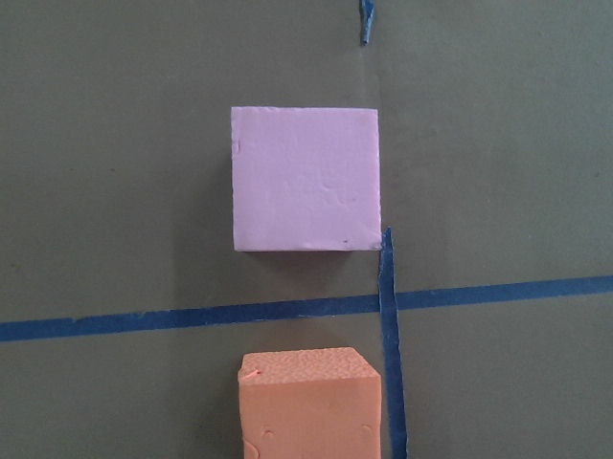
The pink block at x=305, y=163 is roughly 61 millimeters across.
